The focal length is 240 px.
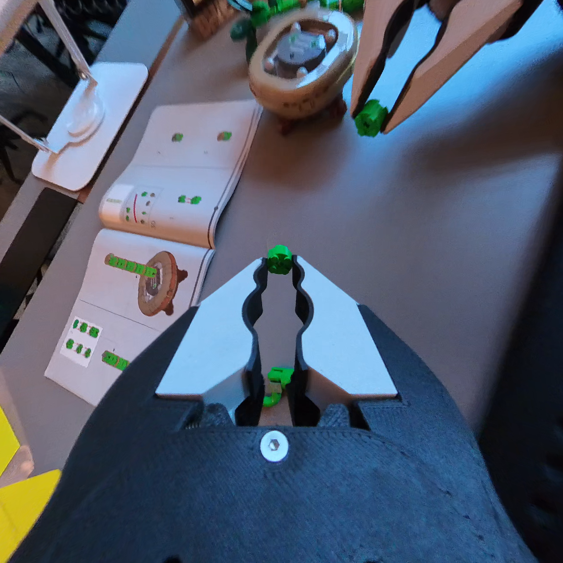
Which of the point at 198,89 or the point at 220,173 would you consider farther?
the point at 198,89

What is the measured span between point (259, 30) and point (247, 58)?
2.79 inches

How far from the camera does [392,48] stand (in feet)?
0.50

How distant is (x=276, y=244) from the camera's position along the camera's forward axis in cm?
23.3

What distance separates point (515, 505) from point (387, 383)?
15.0 cm

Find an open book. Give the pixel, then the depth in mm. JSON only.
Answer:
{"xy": [170, 219], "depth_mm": 262}

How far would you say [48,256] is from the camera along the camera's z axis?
1.124 feet

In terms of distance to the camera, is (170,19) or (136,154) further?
(170,19)

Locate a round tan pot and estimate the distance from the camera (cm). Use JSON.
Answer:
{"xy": [300, 65], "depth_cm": 20.7}

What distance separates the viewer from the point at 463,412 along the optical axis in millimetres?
160

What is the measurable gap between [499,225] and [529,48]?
166 millimetres

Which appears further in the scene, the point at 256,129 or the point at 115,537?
the point at 256,129

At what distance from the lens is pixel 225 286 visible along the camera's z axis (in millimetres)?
107

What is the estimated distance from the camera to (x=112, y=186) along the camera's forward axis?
30.3 cm

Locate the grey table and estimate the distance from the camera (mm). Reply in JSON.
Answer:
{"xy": [396, 243], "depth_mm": 199}

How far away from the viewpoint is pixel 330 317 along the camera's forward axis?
0.09 m

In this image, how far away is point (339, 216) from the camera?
8.64 inches

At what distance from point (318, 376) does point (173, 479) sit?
0.133ft

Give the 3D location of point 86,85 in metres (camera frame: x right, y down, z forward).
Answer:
(-0.336, -0.337, 0.406)

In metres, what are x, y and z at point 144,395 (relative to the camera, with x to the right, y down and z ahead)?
(-0.037, 0.031, 0.064)
